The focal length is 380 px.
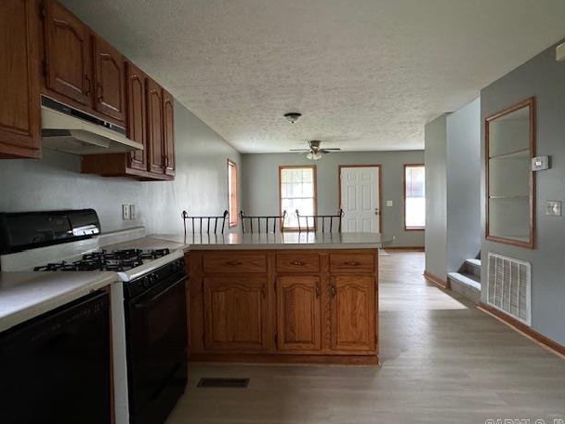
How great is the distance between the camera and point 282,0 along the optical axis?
2139 mm

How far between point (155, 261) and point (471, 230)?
4.34 metres

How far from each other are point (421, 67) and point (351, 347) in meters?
2.39

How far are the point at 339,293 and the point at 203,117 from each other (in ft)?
10.9

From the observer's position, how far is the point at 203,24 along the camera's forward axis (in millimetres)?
2406

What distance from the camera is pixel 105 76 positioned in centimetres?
218

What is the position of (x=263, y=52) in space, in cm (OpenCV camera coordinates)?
(-15, -122, 288)

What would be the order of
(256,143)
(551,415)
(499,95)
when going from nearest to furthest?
(551,415) → (499,95) → (256,143)

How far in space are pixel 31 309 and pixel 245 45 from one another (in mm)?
2260

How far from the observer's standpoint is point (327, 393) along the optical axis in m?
2.32

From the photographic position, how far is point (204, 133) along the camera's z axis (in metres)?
5.31

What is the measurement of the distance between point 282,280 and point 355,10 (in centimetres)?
178

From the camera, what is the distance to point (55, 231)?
2.00 metres

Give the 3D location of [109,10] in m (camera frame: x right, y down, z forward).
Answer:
(-1.02, -1.18, 2.21)

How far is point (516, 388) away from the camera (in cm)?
235

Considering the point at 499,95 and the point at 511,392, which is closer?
the point at 511,392

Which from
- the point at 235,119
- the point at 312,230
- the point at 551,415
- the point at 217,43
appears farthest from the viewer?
the point at 312,230

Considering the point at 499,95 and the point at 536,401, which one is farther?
the point at 499,95

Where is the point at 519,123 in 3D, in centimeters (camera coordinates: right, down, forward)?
(235, -88, 375)

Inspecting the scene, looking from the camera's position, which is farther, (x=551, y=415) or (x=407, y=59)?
(x=407, y=59)

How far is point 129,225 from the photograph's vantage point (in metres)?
3.07

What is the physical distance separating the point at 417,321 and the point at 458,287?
1.30 meters

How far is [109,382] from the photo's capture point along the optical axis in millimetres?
1584
